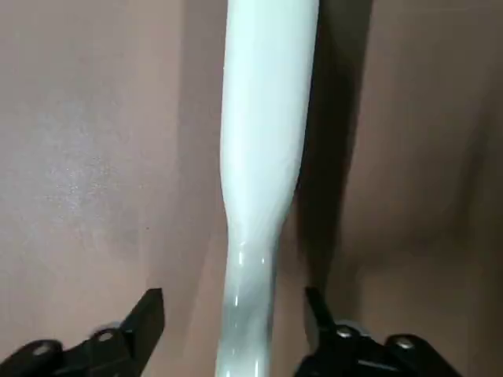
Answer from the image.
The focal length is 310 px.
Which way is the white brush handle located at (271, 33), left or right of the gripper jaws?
right
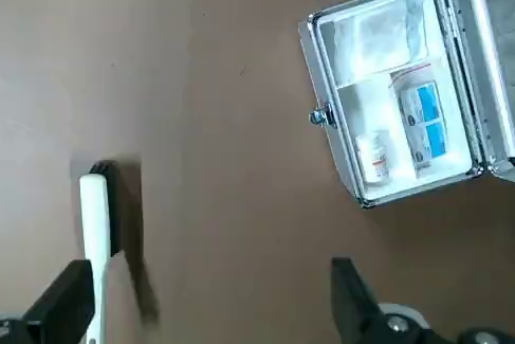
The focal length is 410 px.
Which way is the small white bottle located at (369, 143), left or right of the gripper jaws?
right
